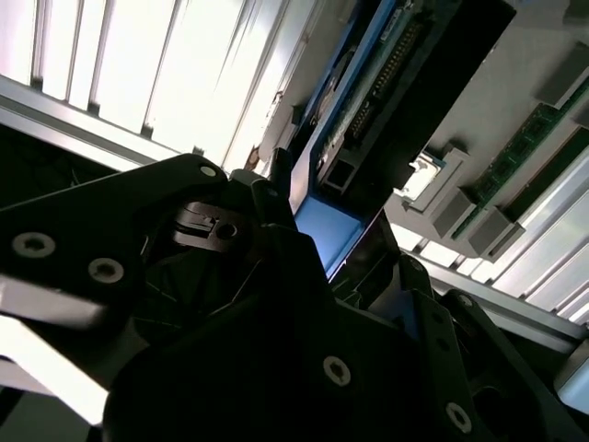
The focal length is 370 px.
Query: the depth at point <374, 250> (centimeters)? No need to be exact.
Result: 13 centimeters
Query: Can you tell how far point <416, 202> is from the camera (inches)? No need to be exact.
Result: 11 inches
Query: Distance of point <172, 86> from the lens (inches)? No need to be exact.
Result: 10 inches
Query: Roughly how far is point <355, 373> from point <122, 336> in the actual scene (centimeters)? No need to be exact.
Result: 4 centimeters
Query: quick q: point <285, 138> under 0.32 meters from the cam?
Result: Yes
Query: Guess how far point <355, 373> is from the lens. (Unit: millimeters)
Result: 66 millimeters
